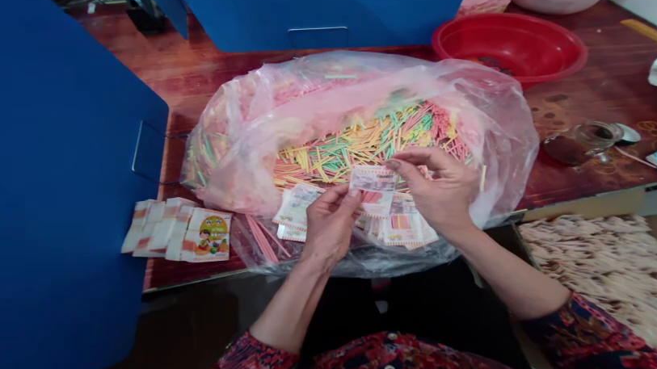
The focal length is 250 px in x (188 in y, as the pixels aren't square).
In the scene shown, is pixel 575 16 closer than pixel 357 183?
No

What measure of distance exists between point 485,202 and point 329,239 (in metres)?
0.30

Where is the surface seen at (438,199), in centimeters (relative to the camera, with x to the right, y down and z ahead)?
(11.3, 1.9, 25.5)

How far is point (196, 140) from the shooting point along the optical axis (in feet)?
1.47

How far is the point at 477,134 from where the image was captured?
18.59 inches

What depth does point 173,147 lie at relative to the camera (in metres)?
0.54

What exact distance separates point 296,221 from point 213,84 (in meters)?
0.52

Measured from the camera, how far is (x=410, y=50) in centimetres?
66.5

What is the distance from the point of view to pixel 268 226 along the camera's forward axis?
1.453 ft

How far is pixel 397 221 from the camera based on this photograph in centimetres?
39.0

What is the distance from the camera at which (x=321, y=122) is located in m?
0.45

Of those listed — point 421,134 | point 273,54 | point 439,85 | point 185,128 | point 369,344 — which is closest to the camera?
point 369,344

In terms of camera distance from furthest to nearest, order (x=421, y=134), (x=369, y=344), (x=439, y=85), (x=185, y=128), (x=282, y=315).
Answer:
(x=185, y=128), (x=421, y=134), (x=439, y=85), (x=369, y=344), (x=282, y=315)

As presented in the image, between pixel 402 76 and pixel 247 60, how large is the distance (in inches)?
18.86

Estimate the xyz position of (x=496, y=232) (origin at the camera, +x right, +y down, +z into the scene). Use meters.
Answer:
(0.379, 0.143, 0.557)

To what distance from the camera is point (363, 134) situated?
1.618ft

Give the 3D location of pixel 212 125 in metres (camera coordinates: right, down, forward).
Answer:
(-0.202, -0.138, 0.445)

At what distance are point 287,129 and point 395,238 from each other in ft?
0.92

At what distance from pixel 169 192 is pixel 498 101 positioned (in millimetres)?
649

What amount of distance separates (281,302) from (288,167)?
27.8cm

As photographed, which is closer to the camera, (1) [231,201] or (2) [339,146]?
(1) [231,201]

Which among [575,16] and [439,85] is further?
[575,16]

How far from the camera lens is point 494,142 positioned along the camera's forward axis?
459 millimetres
